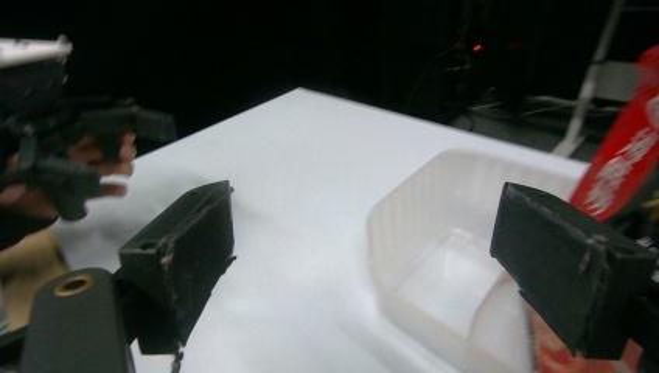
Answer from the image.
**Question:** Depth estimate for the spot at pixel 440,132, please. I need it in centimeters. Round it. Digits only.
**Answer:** 52

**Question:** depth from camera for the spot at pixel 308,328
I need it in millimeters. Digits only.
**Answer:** 277

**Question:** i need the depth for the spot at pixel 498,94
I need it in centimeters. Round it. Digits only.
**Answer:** 213

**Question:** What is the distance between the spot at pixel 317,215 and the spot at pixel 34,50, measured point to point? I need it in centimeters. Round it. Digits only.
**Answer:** 29

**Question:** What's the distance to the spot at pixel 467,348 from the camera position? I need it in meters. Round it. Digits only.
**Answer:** 0.20

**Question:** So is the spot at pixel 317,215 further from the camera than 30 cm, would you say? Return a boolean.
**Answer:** true

